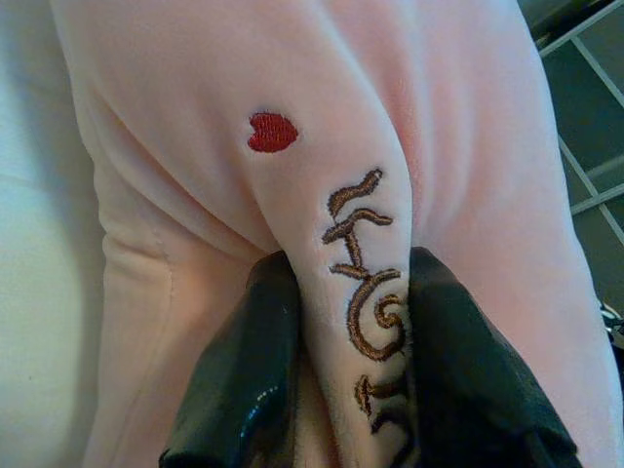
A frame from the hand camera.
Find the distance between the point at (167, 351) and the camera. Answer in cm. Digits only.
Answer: 9.8
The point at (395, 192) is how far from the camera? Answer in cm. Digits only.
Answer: 7.4
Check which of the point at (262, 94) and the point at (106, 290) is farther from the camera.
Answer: point at (106, 290)
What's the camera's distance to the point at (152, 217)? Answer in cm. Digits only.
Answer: 9.9
